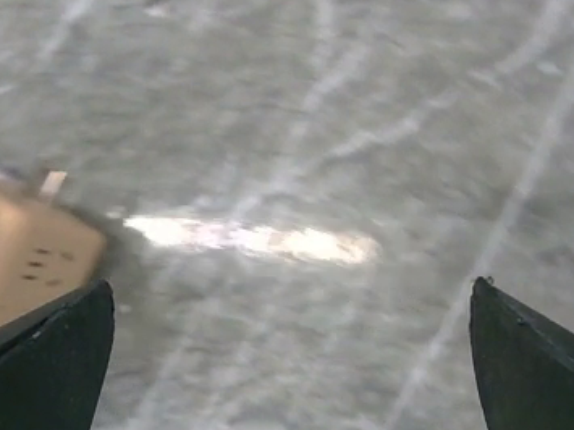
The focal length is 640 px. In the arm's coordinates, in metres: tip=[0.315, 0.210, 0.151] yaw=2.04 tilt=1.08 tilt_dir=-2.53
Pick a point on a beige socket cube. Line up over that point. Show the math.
Beige socket cube: at (26, 252)
Spot straight below the gripper: (386, 319)
Offset right in the picture: about -0.146 m
Offset up in the picture: about 0.028 m
Picture right, in the arm's axes = (cos(yaw), sin(yaw)) = (cos(2.04), sin(2.04)) = (-0.452, 0.892)
Picture up, in the arm's axes = (-sin(yaw), cos(yaw)) = (-0.892, -0.452)
Move = offset right * picture right + offset up * picture up = -0.146 * (-0.452, 0.892) + 0.028 * (-0.892, -0.452) = (0.041, -0.143) m
Goal = tip + move = (0.315, 0.210) + (0.041, -0.143) = (0.356, 0.067) m
Length of the move = sqrt(0.041^2 + (-0.143)^2) = 0.149 m
Lined up before moving (within 0.02 m)? 0.149 >= 0.02, so no
